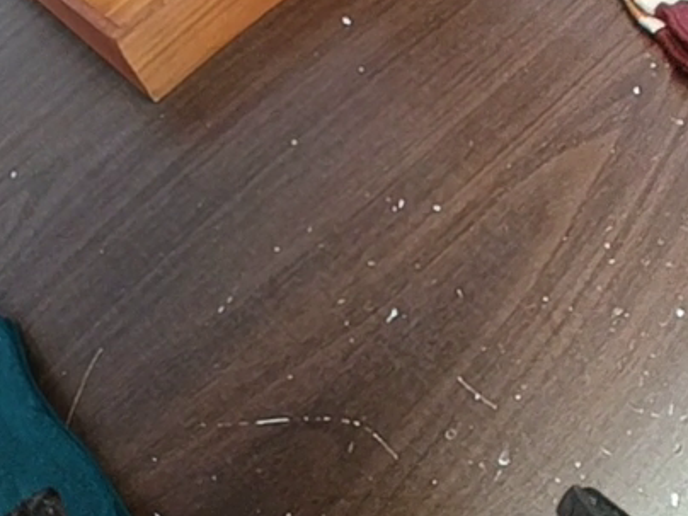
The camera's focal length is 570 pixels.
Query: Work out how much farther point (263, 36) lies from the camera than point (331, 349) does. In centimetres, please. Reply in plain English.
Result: My estimate is 6.9 centimetres.
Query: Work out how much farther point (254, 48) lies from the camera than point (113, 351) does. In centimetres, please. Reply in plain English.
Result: My estimate is 5.4 centimetres.
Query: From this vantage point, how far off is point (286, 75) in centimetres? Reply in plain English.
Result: Depth: 27.3 centimetres.
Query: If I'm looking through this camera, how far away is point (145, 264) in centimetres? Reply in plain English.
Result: The camera is 24.3 centimetres from point (145, 264).
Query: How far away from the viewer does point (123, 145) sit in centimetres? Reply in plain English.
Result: It's roughly 27.2 centimetres from the lens.
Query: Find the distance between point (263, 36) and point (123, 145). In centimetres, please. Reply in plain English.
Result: I'd say 9.3 centimetres.
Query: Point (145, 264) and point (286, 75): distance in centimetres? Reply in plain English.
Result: Approximately 11.5 centimetres.
